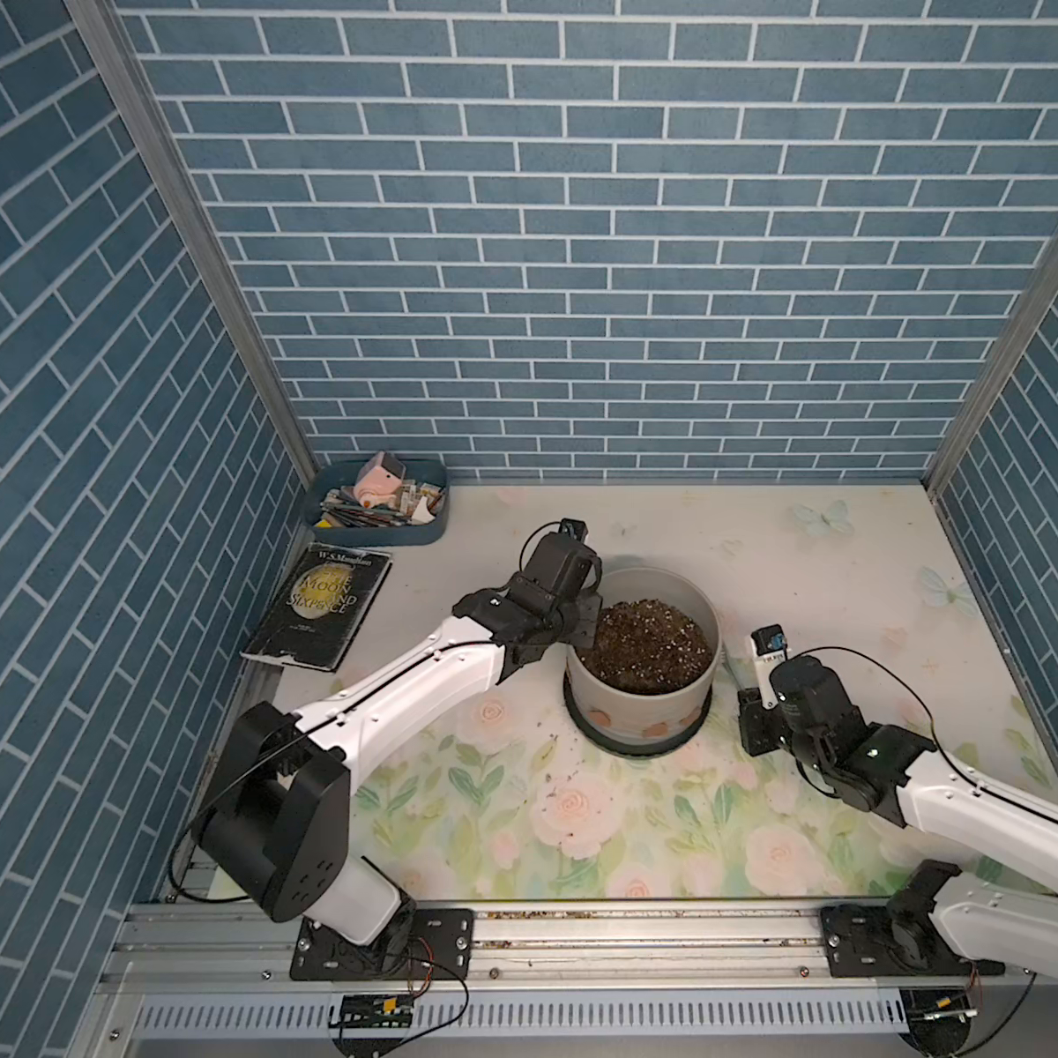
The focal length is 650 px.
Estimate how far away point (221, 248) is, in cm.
92.0
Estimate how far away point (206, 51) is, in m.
0.745
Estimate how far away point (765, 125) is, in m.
0.800
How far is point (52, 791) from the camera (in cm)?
66.3
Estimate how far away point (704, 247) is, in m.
0.920
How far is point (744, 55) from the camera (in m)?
0.748
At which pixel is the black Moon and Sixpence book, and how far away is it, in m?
(314, 616), 1.025 m
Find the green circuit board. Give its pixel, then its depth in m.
(360, 1011), 0.733 m
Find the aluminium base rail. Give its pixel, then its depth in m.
(538, 983), 0.731 m
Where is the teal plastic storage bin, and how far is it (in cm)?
(420, 515), 111.4 cm
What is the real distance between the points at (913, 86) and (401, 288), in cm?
71.8
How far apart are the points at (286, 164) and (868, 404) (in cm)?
95.6
